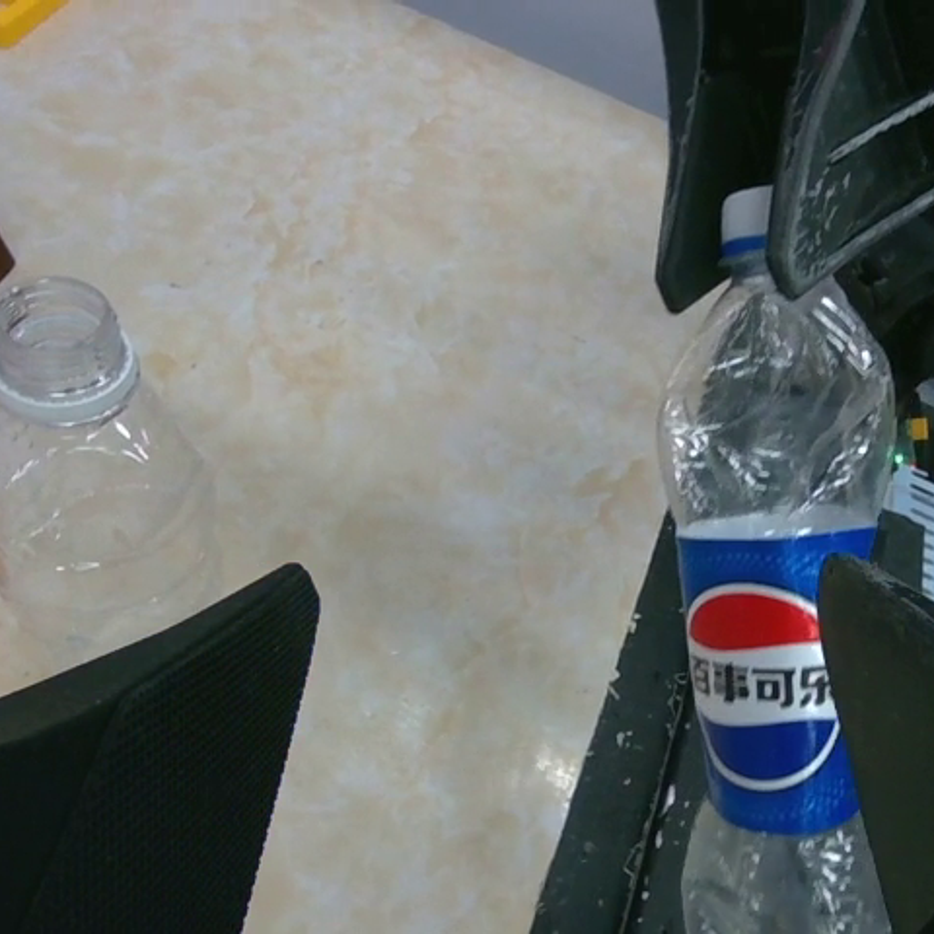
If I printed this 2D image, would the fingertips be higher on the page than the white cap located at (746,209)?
No
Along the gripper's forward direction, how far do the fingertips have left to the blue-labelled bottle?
2.6 in
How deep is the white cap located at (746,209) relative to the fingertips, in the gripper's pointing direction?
4.5 in
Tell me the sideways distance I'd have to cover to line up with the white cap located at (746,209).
Right 1.9 in
